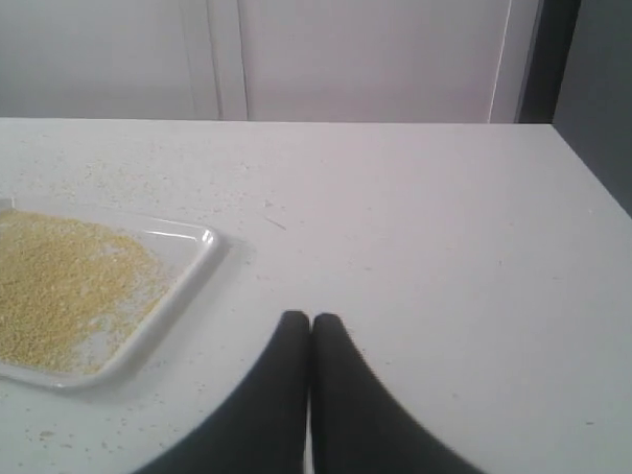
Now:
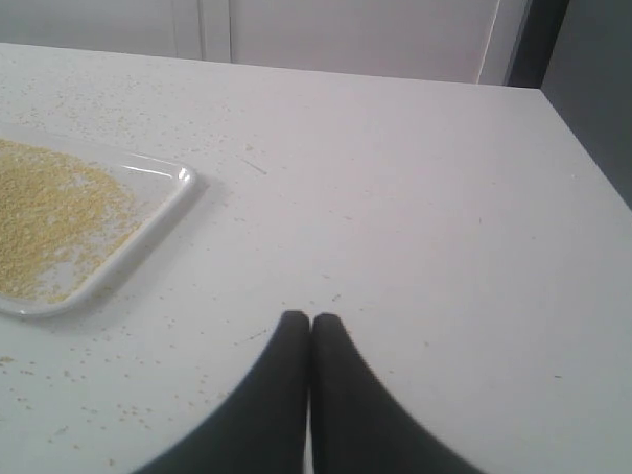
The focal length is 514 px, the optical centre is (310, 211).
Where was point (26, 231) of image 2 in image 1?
[61, 303]
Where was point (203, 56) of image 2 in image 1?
[220, 116]
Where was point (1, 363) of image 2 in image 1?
[42, 438]
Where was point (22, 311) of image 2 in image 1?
[60, 384]
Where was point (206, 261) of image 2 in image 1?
[232, 322]
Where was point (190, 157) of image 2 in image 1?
[213, 218]
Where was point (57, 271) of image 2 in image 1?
[92, 342]
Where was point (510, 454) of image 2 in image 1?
out of view
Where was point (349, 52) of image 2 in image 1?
[360, 101]
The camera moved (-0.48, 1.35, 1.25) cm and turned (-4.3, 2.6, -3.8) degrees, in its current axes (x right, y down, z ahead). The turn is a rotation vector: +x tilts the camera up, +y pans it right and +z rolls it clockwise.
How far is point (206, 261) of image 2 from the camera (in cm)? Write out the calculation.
In image 1: (232, 322)
Lens distortion: small
Corrected for the turn = (232, 322) rotated by (4.3, -2.6, 3.8) degrees = (203, 277)
Parallax in y = 277 - 261 = 16 px
Pixels from centre = 277 - 211 = 66 px
Depth = (focal length · move down - pixels from centre · move ahead) / parallax = (514 · 1.35 - 66 · 1.25) / 16 = (693.9 - 82.5) / 16 = 611.4 / 16 = 38.2 cm
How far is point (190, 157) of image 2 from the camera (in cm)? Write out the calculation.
In image 1: (213, 218)
Lens distortion: small
Corrected for the turn = (213, 218) rotated by (4.3, -2.6, 3.8) degrees = (189, 172)
Parallax in y = 172 - 157 = 15 px
Pixels from centre = 172 - 211 = -39 px
Depth = (focal length · move down - pixels from centre · move ahead) / parallax = (514 · 1.35 - (-39) · 1.25) / 15 = (693.9 - (-48.75)) / 15 = 742.65 / 15 = 49.5 cm
